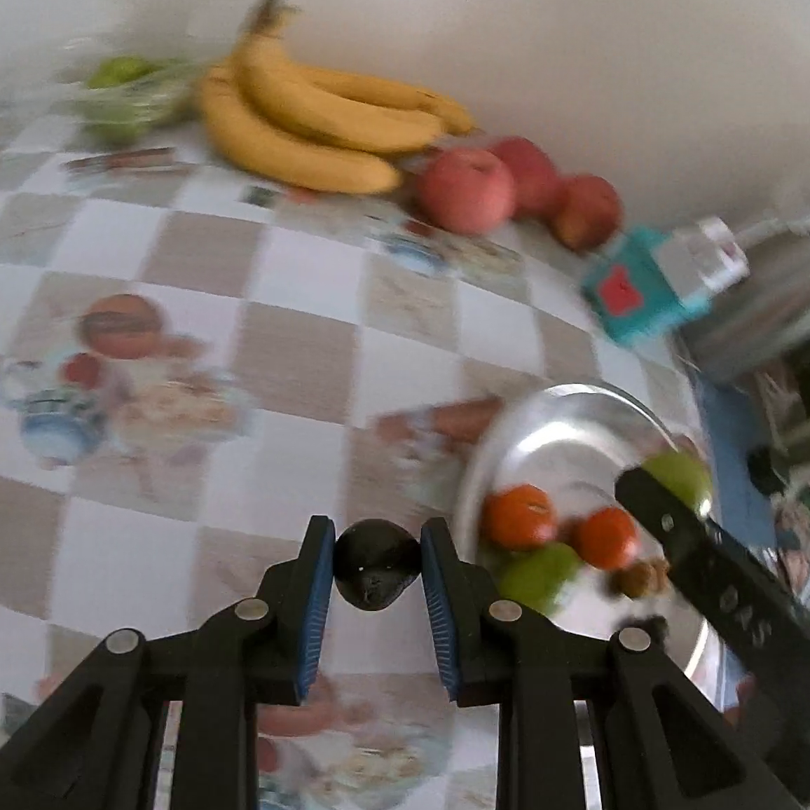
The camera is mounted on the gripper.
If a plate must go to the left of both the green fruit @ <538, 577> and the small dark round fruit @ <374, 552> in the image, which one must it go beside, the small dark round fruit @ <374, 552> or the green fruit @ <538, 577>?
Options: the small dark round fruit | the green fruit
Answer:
the small dark round fruit
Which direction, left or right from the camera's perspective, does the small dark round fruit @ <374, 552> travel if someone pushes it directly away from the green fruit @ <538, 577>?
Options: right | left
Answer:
left
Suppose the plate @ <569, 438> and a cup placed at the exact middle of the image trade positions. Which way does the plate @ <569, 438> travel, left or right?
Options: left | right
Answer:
left
